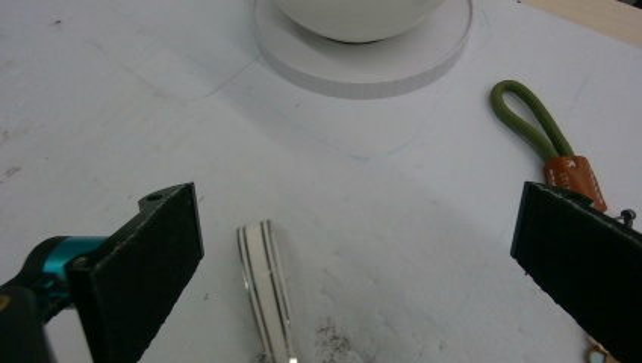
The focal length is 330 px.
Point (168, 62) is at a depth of 0.247 m.
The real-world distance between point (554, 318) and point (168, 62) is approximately 0.290 m.
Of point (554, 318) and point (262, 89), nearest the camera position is point (554, 318).
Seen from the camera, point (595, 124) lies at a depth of 0.207 m.
